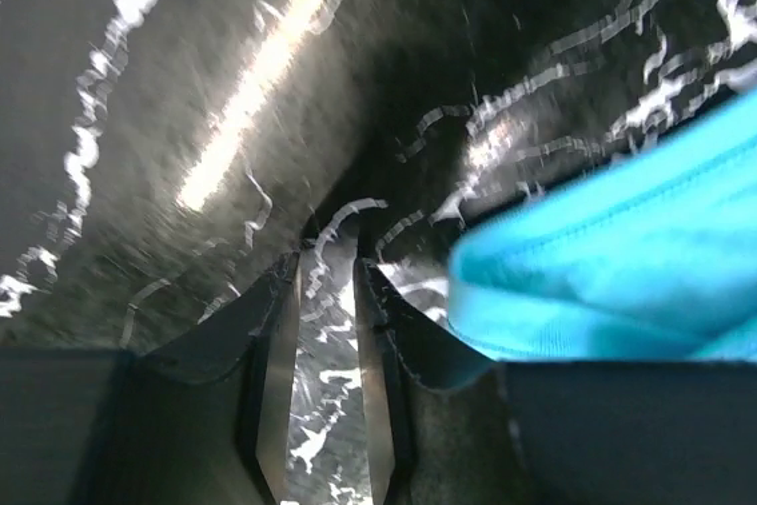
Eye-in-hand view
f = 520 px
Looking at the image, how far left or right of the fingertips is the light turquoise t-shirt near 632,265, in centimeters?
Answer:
Roughly 8.4 cm to the right for the light turquoise t-shirt near 632,265.
